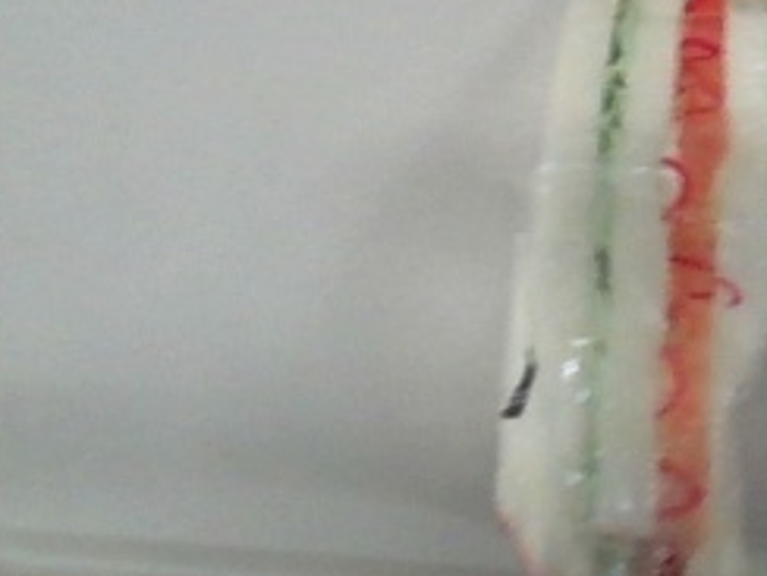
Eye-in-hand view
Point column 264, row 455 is 0 inches above the work surface.
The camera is 12 inches above the work surface.
